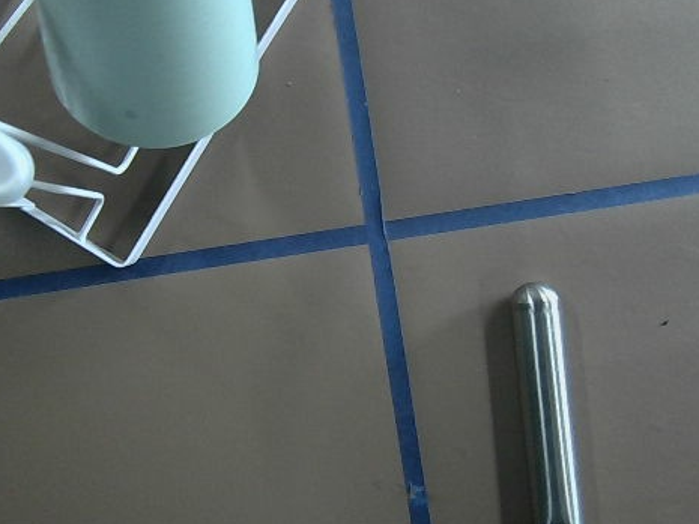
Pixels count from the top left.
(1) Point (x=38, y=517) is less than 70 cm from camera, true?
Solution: Yes.
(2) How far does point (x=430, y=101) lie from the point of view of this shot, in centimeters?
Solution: 34.2 cm.
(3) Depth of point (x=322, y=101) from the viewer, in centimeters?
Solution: 34.1 cm.
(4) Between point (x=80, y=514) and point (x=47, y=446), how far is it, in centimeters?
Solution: 3.8 cm.
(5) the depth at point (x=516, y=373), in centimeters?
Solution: 35.1 cm.
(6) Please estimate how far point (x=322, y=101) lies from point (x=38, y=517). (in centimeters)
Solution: 25.2 cm.
